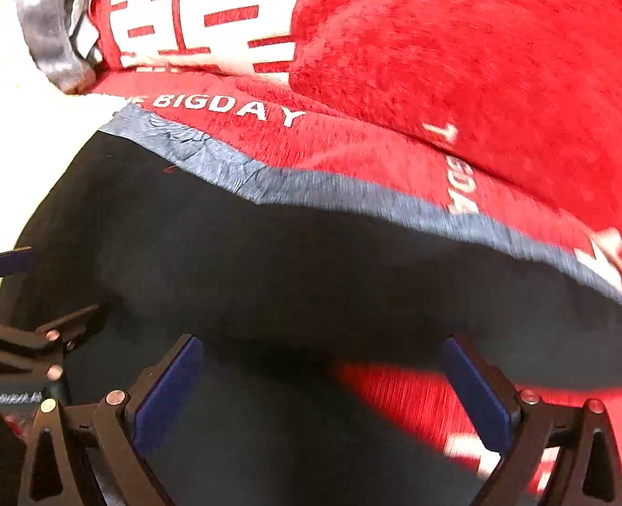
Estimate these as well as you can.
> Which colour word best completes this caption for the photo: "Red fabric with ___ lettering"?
White
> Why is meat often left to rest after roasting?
so it keeps its juices
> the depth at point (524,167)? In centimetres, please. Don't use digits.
Twenty-two centimetres
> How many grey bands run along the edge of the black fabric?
There is one grey band along the edge of the black fabric.
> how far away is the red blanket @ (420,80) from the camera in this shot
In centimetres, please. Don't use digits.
Twenty-two centimetres
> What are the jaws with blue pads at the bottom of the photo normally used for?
gripping and holding objects
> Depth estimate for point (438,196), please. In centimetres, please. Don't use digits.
Twenty-five centimetres
